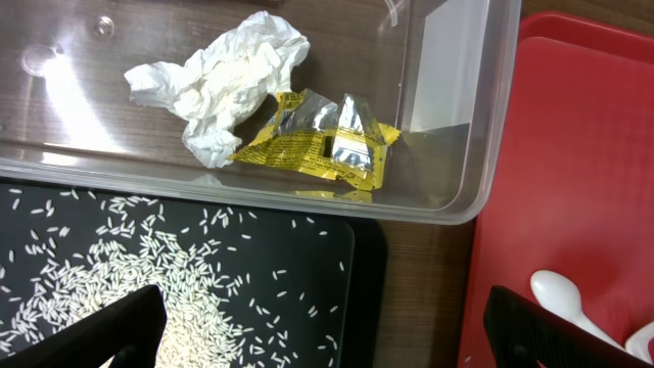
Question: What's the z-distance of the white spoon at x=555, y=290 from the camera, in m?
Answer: 0.271 m

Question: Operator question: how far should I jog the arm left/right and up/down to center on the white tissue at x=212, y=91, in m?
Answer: left by 0.067 m, up by 0.036 m

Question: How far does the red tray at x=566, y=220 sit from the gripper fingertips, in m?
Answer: 0.275 m

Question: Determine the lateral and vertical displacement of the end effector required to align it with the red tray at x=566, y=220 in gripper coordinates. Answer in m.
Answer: right by 0.204 m, down by 0.078 m

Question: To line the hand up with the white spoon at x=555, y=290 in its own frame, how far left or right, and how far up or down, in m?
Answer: right by 0.188 m, down by 0.125 m

